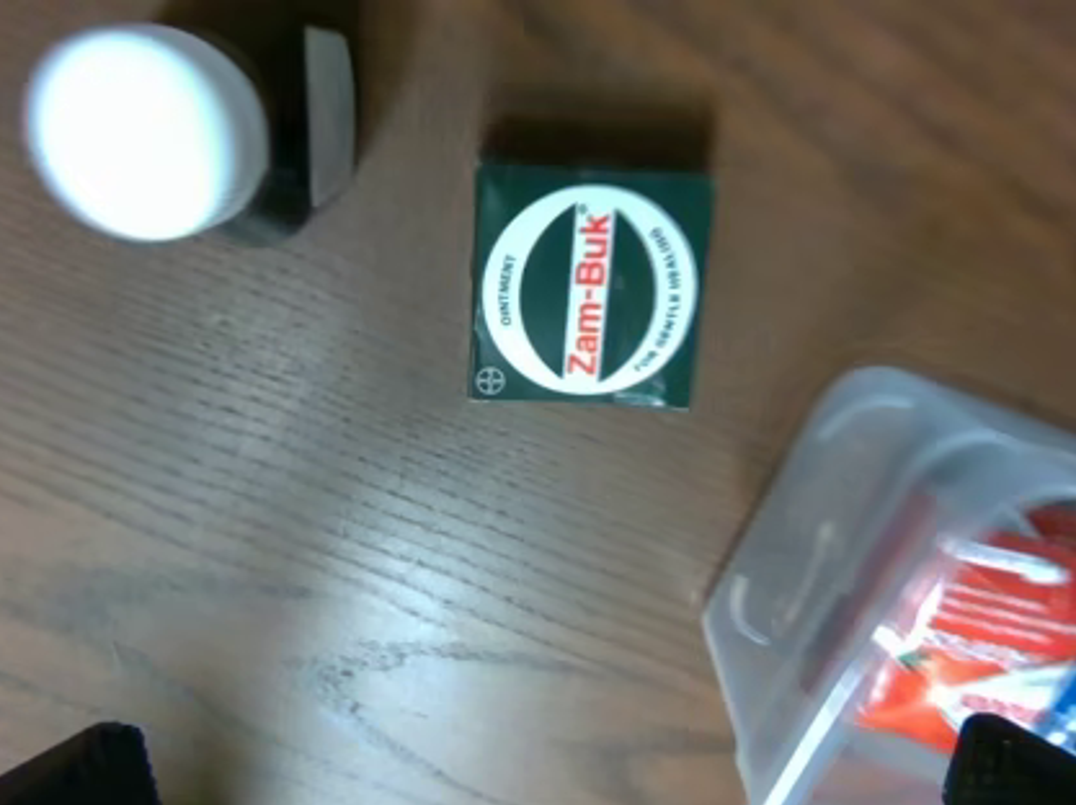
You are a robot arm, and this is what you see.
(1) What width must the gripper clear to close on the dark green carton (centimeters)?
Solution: Approximately 5.9 cm.
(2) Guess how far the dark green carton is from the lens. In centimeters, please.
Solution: Maybe 21.5 cm.
